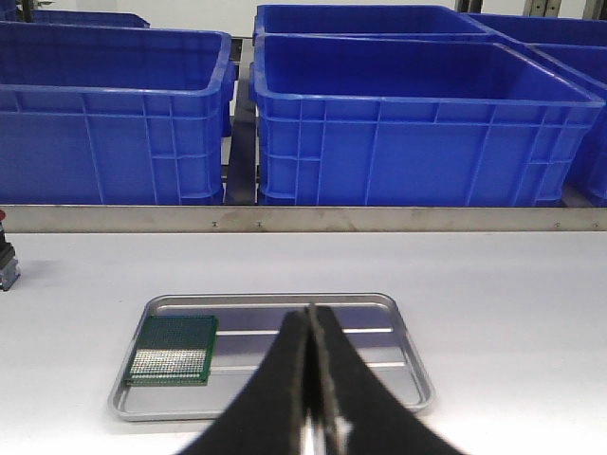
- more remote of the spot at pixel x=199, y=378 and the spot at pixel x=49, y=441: the spot at pixel x=199, y=378
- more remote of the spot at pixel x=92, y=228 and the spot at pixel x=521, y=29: the spot at pixel x=521, y=29
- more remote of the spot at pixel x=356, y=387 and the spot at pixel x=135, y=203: the spot at pixel x=135, y=203
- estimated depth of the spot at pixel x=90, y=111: 0.496 metres
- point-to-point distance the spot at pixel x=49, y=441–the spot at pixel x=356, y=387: 0.309 metres
